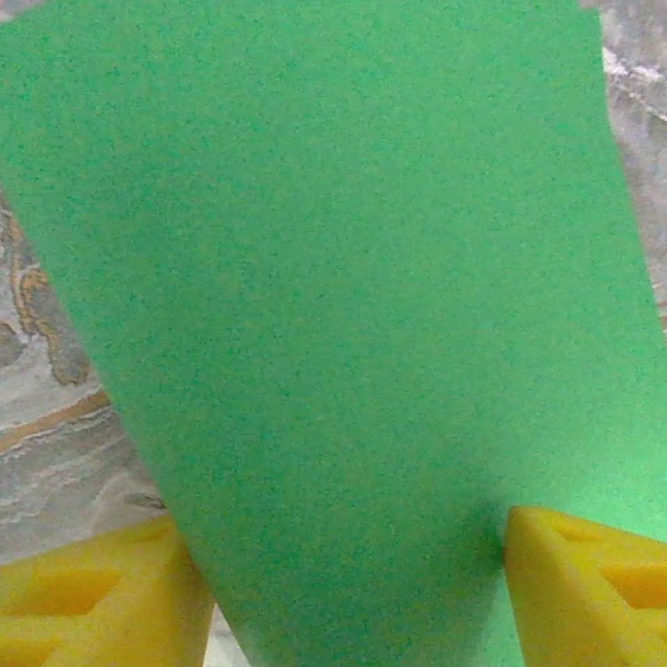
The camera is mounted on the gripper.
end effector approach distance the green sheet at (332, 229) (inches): 0.4
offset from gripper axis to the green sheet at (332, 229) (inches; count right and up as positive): [-0.2, 2.0]
